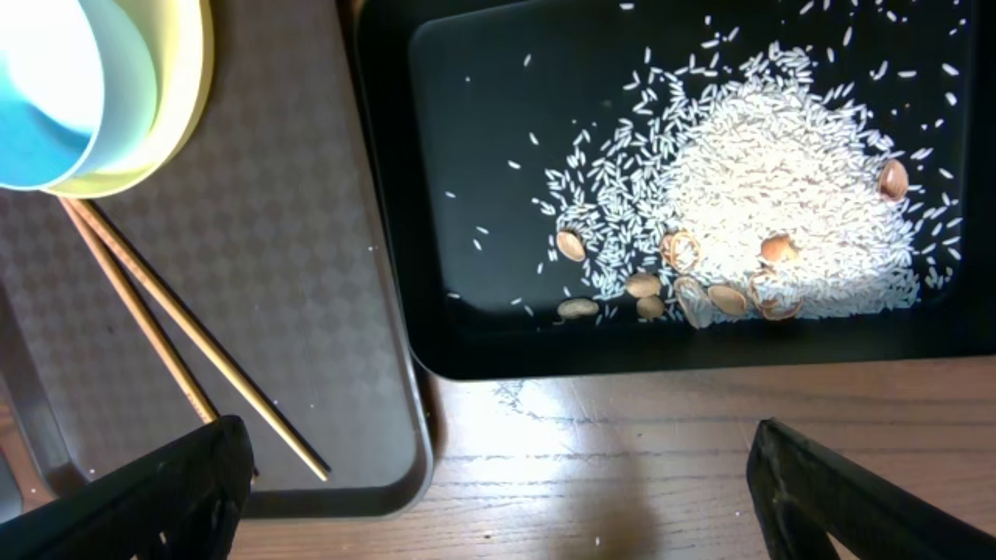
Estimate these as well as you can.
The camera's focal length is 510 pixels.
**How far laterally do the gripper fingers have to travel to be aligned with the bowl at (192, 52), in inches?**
6.4 inches left

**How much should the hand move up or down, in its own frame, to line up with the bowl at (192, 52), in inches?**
2.8 inches up

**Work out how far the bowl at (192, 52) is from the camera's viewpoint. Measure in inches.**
10.6 inches

